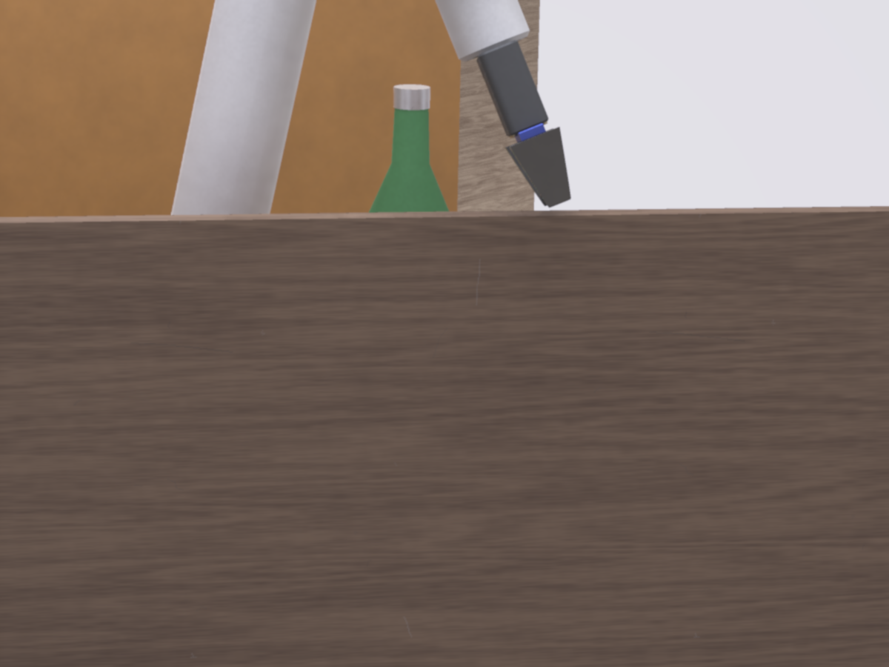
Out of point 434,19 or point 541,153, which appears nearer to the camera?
point 541,153

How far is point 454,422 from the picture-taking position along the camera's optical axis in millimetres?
2041

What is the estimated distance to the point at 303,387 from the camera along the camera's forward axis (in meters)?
2.02

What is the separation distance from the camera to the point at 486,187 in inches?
311.41

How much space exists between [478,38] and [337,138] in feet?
6.63

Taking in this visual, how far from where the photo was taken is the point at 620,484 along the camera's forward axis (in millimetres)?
2073

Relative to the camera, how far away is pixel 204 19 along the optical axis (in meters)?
3.92

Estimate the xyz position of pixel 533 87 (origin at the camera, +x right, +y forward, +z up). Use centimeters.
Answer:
(5.8, 196.8, 16.1)

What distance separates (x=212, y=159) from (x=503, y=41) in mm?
269

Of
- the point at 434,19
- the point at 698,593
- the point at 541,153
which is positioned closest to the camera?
the point at 541,153

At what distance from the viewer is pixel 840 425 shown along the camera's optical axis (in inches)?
82.47

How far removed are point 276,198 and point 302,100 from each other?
13.6 cm

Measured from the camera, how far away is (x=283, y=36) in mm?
2110

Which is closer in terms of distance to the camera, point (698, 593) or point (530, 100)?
point (530, 100)

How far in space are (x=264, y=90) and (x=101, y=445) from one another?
0.959 ft

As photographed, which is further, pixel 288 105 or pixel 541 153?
pixel 288 105

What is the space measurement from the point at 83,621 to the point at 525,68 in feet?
1.55

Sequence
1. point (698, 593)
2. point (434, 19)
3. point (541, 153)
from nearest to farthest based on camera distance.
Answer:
point (541, 153) < point (698, 593) < point (434, 19)

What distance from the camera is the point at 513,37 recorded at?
1.98 metres

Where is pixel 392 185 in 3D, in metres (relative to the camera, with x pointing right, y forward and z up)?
(-0.043, 2.494, 0.122)

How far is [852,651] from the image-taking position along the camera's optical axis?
213.4cm

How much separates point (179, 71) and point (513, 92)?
201.5 centimetres

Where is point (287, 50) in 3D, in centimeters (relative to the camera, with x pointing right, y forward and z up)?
(-11.1, 211.7, 19.9)
